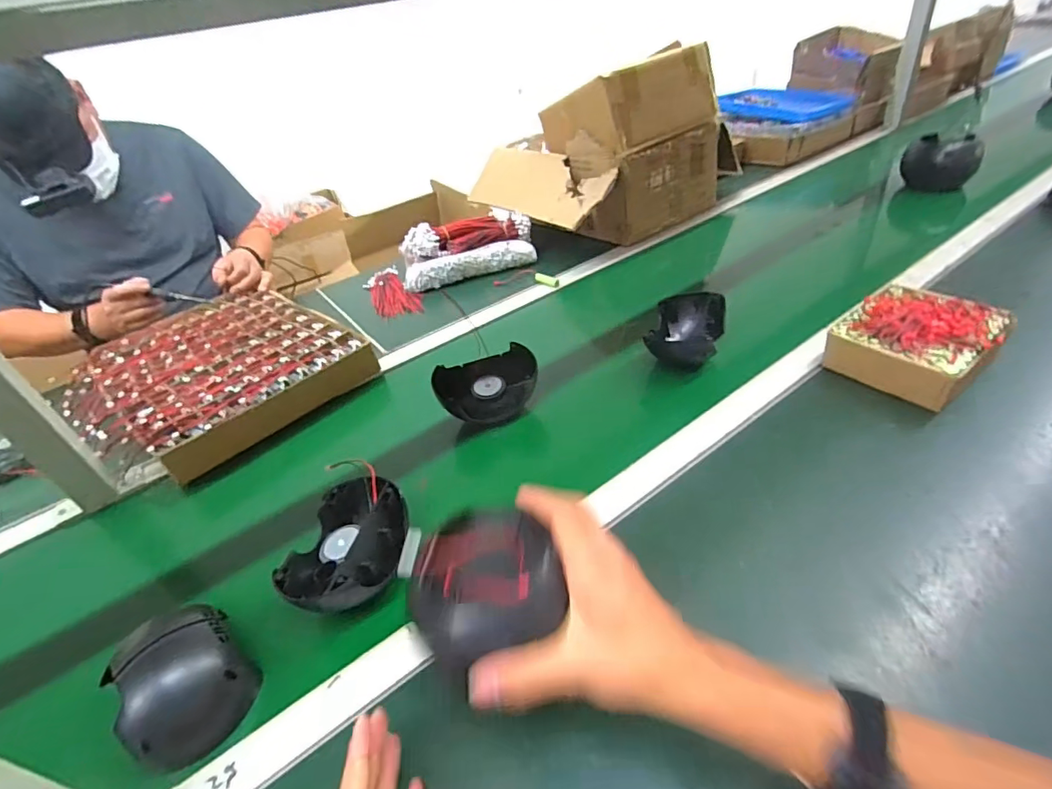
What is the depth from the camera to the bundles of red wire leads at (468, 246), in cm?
102.1
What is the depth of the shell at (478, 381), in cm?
63.8
